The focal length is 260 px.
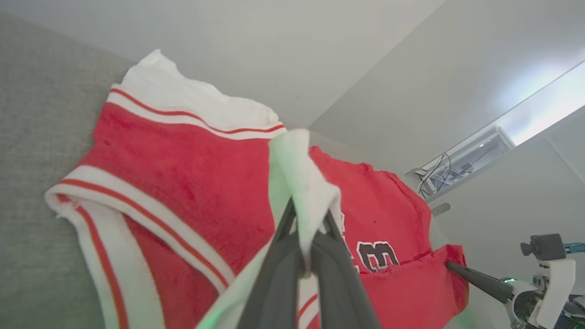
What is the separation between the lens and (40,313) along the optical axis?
101 mm

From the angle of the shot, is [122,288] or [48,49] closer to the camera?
[122,288]

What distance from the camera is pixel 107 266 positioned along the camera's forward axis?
0.126 m

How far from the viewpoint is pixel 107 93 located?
0.185 m

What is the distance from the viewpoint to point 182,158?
19.1 centimetres

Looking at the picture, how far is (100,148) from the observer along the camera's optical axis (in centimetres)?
15.7

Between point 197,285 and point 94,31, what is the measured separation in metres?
0.362

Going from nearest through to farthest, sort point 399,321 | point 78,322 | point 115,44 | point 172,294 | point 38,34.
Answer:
point 78,322
point 172,294
point 38,34
point 399,321
point 115,44

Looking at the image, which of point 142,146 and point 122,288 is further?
point 142,146

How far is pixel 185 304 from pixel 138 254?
0.035 m

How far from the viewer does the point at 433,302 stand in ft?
0.978

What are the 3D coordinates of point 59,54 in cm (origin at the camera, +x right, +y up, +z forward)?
(-16.1, 7.6, 18.1)

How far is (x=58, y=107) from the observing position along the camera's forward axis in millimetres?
156

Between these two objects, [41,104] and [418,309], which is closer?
[41,104]

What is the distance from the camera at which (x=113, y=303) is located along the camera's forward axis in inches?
4.70

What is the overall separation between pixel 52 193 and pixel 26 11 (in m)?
0.315

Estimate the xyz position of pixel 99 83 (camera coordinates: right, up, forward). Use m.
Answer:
(-0.135, 0.057, 0.186)

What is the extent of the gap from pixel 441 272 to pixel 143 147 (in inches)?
15.73

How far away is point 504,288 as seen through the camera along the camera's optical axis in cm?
39.1

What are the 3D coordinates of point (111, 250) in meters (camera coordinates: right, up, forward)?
(-0.087, -0.041, 0.131)

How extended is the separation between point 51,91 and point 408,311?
34.4 cm

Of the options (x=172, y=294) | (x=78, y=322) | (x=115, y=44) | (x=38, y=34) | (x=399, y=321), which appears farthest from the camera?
(x=115, y=44)

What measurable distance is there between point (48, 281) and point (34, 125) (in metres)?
0.085
